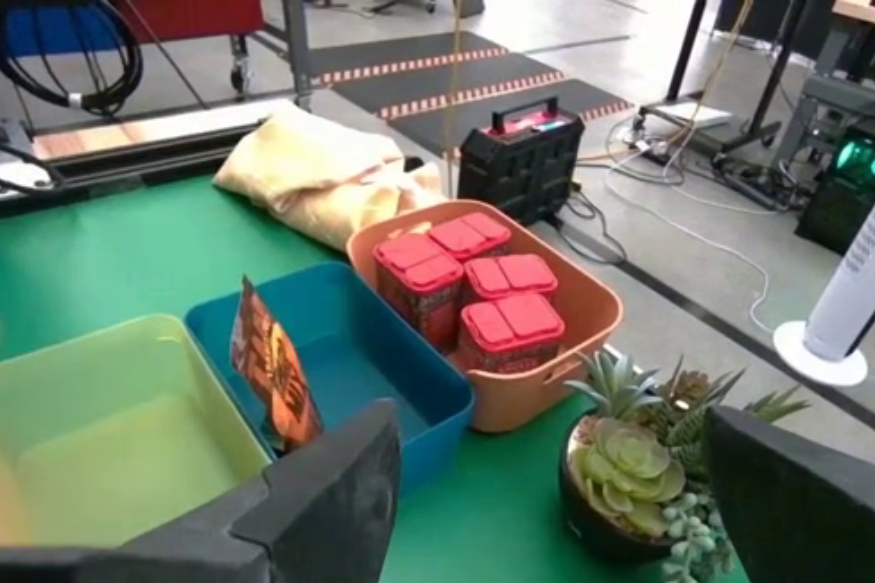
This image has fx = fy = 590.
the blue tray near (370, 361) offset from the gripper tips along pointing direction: 33.8 cm
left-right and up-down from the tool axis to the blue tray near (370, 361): 11.6 cm to the left, 13.6 cm down
